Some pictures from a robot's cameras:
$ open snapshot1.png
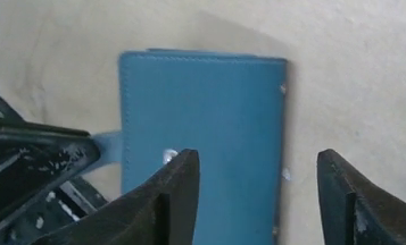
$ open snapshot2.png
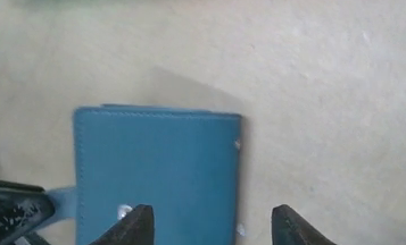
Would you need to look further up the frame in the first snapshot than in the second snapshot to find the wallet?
Yes.
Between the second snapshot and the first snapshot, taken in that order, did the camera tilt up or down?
Down.
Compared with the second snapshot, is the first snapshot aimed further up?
No.
